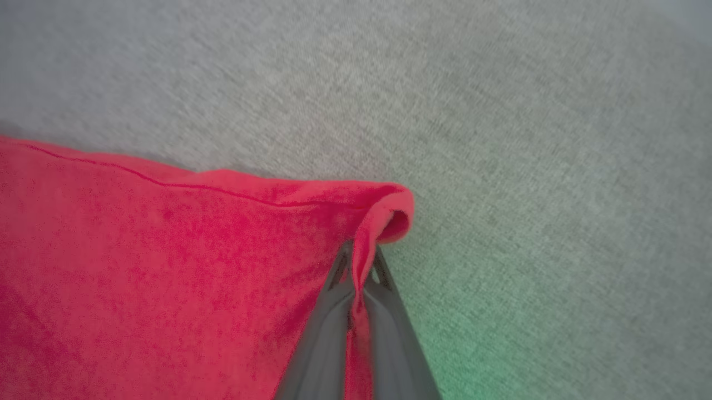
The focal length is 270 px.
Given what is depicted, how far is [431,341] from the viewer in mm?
97

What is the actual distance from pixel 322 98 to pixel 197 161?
5.4 centimetres

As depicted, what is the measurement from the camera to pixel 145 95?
4.26 inches

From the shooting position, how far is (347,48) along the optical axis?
112 mm

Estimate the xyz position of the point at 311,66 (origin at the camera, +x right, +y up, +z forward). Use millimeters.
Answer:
(-17, 54, 110)

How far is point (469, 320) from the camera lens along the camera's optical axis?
0.321 ft

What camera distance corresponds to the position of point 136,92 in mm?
108

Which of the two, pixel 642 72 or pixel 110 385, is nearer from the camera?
pixel 110 385

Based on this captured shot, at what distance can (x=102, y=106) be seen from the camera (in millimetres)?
108

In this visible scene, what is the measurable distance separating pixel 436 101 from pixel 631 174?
8.5 centimetres

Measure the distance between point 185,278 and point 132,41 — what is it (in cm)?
10.2

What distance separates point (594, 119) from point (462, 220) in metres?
0.073

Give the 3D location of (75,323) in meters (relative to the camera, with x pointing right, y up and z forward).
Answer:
(-0.097, -0.043, 0.090)

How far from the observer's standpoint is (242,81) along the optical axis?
10.9 cm

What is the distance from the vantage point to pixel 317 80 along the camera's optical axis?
4.30 inches

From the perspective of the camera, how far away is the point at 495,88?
111mm

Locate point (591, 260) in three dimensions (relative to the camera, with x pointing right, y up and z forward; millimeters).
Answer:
(90, -23, 102)

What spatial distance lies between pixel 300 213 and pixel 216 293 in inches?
1.53

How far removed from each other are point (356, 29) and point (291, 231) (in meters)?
0.087
